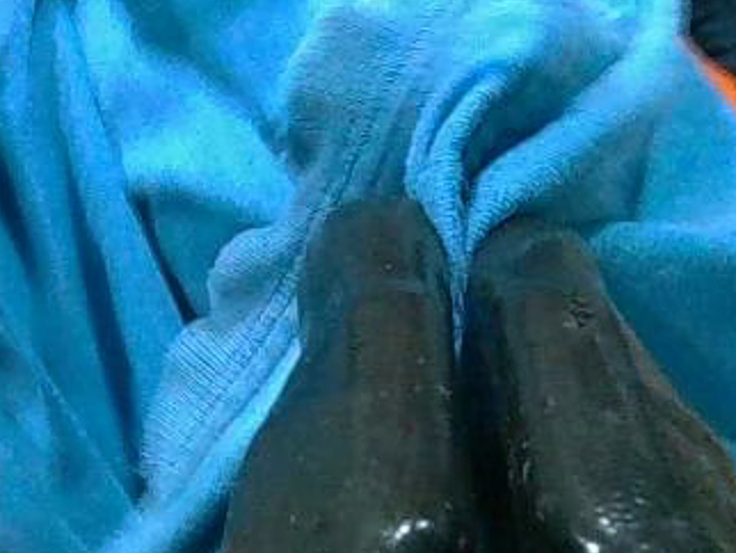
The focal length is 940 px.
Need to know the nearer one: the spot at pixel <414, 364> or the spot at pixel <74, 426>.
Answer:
spot at pixel <414, 364>
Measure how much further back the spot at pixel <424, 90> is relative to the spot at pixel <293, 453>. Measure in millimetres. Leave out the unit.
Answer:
39
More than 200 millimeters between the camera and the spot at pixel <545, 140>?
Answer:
No
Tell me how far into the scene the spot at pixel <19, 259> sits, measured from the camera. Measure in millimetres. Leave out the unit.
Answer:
142
